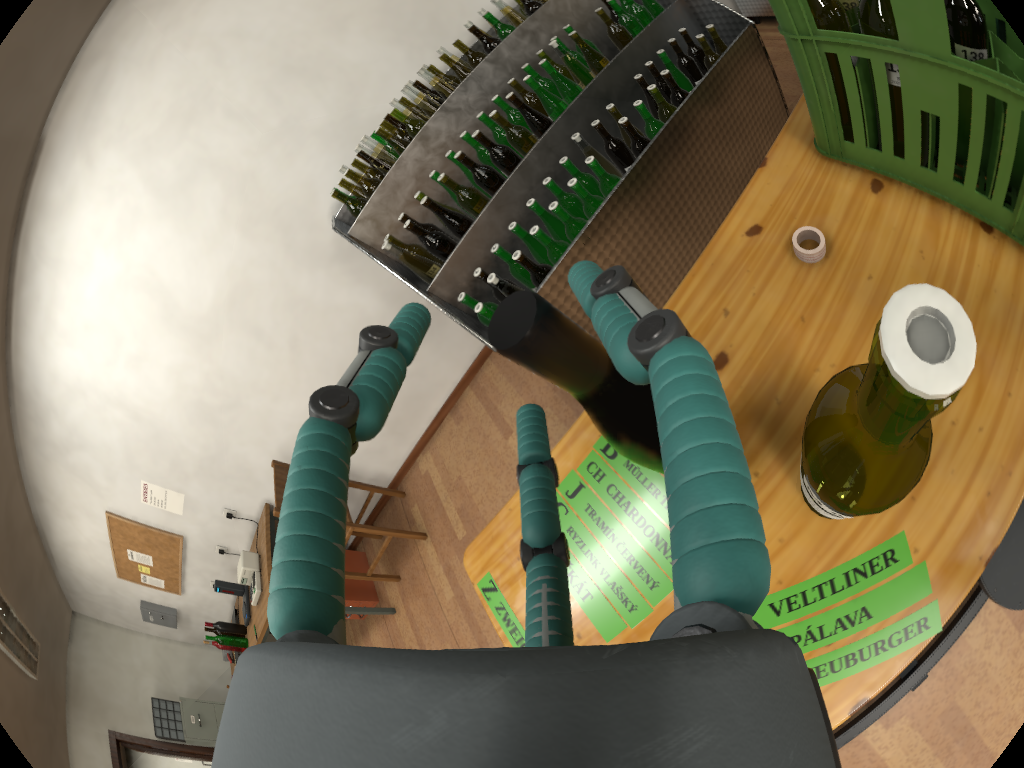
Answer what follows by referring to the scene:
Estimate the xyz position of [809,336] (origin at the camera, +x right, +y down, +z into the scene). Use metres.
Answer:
(0.314, -0.050, 0.300)

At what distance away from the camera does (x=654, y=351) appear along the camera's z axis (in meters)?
0.080

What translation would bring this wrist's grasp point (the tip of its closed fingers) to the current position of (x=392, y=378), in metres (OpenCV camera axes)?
(-0.038, 0.013, -0.051)

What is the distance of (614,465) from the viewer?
1.388 feet

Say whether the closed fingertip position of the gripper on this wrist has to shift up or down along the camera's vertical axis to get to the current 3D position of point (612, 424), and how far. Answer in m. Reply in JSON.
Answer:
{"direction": "down", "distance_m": 0.039}

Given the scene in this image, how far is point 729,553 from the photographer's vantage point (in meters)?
0.041

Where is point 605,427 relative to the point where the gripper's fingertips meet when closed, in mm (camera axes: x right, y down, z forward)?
(57, 41, 51)

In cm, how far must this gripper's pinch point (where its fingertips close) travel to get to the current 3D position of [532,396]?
149.6

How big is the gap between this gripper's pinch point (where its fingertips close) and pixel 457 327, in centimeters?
168.5

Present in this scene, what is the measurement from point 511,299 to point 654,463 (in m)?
0.158

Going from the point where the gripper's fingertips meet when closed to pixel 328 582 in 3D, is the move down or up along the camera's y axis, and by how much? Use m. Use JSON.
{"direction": "down", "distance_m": 0.052}

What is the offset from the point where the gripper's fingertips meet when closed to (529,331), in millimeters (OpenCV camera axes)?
(8, -6, -18)

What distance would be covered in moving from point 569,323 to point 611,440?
100mm

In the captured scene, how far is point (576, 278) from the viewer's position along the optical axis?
0.469ft

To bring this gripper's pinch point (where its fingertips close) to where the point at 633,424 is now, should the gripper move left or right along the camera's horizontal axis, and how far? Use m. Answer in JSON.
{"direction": "right", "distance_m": 0.072}

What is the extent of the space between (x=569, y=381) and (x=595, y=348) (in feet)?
0.068

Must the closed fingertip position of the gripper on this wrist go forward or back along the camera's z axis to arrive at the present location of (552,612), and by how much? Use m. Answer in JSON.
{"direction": "back", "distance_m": 0.063}

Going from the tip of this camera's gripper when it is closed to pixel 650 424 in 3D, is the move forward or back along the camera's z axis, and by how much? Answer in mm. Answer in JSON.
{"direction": "forward", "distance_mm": 42}

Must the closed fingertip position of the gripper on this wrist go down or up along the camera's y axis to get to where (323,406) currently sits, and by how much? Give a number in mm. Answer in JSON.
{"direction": "down", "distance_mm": 21}

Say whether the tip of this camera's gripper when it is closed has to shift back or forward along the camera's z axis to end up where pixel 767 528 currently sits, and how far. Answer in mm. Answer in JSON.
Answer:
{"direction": "forward", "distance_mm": 111}
